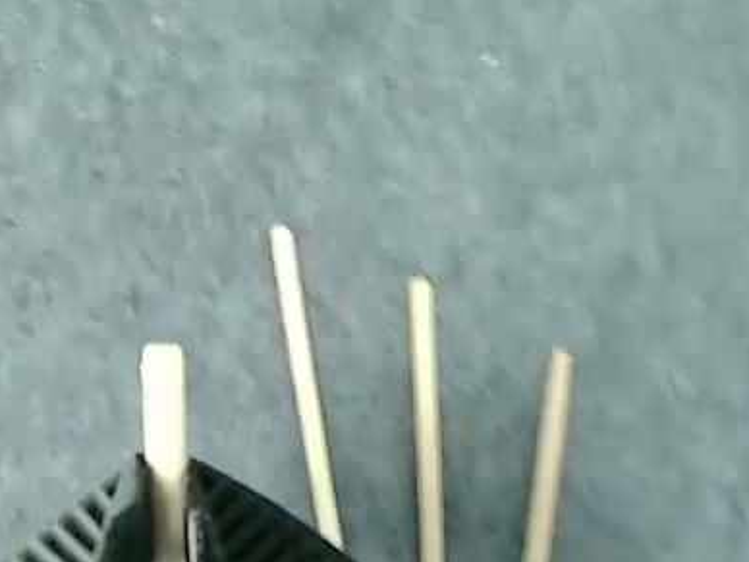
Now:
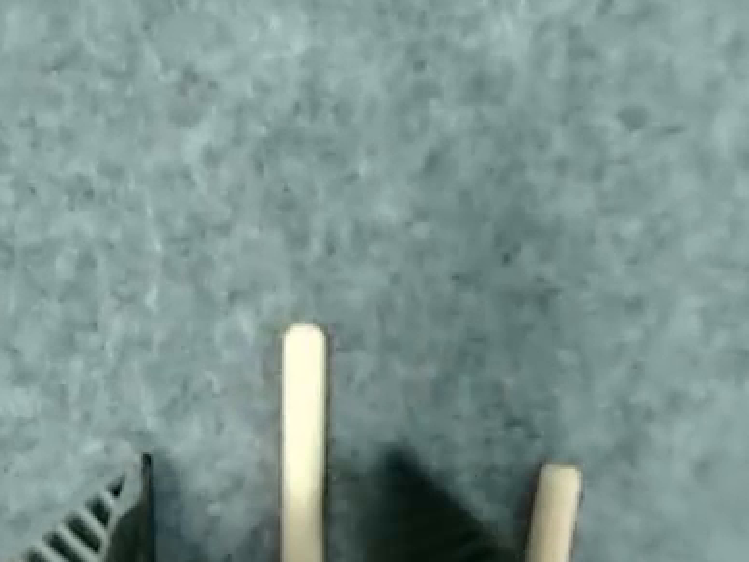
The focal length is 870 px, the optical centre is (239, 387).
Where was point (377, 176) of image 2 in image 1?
[316, 171]
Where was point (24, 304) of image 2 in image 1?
[166, 249]
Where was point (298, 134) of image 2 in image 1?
[277, 158]
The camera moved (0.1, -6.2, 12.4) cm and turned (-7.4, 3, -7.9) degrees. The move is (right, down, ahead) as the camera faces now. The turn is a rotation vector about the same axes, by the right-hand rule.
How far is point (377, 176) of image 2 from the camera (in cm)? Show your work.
Same point in image 1: (316, 171)
Lens distortion: small
Without the rotation = (316, 171) rotated by (7.4, -3, 7.9) degrees = (310, 59)
Disparity in y = 59 − 176 = -117 px
Pixels from centre = 59 − 387 = -328 px
Depth = (focal length × move down − pixels from centre × move ahead) ÷ disparity = (870 × (-6.2) − (-328) × 12.4) ÷ (-117) = (-5394 − (-4067.2)) ÷ (-117) = -1326.8 ÷ (-117) = 11.3 cm
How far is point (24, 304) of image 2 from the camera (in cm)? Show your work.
Same point in image 1: (166, 249)
Lens distortion: small
Without the rotation = (166, 249) rotated by (7.4, -3, 7.9) degrees = (145, 118)
Disparity in y = 118 − 304 = -186 px
Pixels from centre = 118 − 387 = -269 px
Depth = (focal length × move down − pixels from centre × move ahead) ÷ disparity = (870 × (-6.2) − (-269) × 12.4) ÷ (-186) = (-5394 − (-3335.6)) ÷ (-186) = -2058.4 ÷ (-186) = 11.1 cm
